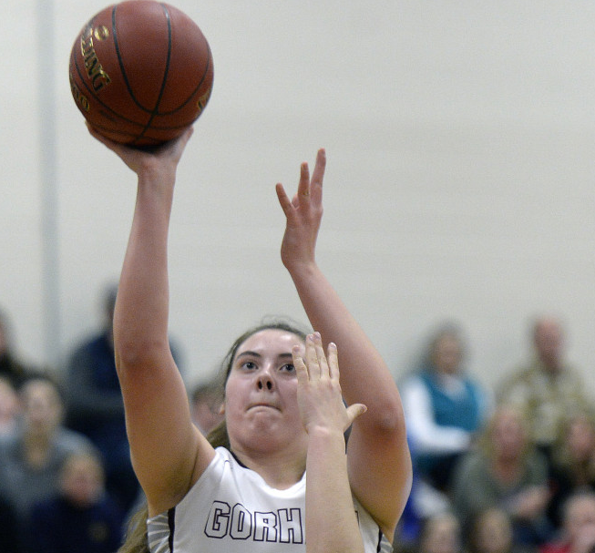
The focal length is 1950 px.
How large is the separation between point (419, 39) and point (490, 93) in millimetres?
813

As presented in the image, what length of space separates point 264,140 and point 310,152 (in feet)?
1.26

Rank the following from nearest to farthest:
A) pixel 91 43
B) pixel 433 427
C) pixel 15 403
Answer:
pixel 91 43
pixel 15 403
pixel 433 427

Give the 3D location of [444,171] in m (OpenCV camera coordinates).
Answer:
(1.23, -0.88, 16.36)

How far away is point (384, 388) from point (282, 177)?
34.9 ft

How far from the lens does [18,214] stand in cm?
1417

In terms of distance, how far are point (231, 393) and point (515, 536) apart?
7.23 metres

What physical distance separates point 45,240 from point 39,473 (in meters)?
3.45

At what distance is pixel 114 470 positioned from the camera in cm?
1239

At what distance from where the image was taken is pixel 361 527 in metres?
4.95

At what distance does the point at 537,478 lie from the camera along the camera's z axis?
1300cm

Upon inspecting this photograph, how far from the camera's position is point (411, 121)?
53.4 feet

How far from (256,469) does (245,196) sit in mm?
10250

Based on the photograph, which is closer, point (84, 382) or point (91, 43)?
point (91, 43)

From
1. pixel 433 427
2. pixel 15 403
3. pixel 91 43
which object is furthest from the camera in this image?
pixel 433 427

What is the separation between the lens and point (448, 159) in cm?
1637

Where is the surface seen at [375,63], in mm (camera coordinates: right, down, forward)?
(646, -1756, 16067)

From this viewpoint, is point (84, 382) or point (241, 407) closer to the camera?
point (241, 407)

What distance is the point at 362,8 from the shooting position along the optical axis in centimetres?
1600

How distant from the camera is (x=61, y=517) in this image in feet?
35.0

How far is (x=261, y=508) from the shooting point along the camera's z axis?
16.0ft

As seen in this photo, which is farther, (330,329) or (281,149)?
(281,149)

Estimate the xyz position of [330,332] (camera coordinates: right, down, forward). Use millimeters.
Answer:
(83, 141, 4948)
